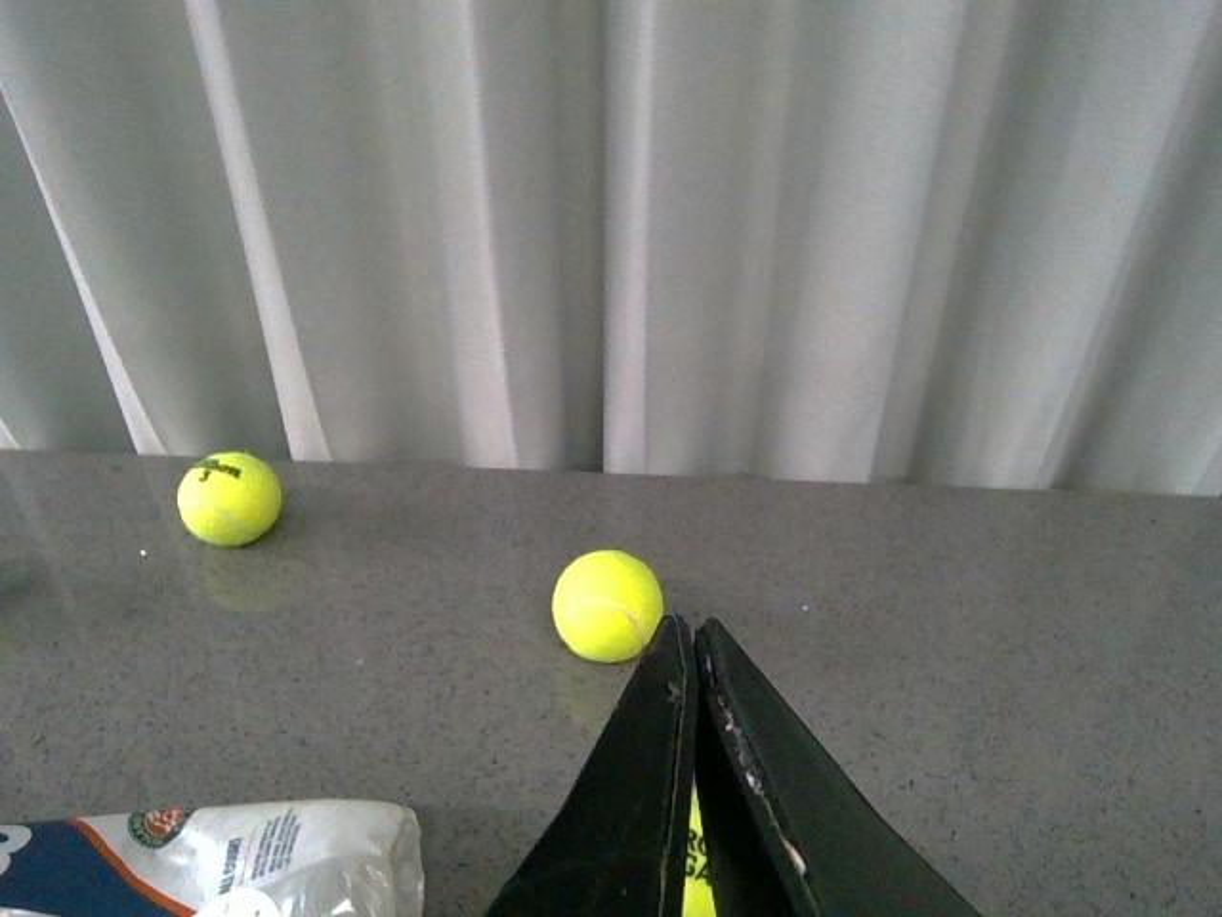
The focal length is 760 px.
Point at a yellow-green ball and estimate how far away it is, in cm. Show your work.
Position in the image: (610, 604)
Endpoints: (581, 656), (631, 556)
Size in the image = √((631 - 581)² + (656 - 556)²) = 112 px
Physical size ≈ 6.6 cm
Distance from the camera = focal length · physical size / size in the image = 760 · 6.6 / 112 = 44.8 cm
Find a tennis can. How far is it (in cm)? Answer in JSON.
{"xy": [231, 856], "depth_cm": 29.4}
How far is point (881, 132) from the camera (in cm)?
51.0
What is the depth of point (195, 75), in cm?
52.2
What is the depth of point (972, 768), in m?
0.41
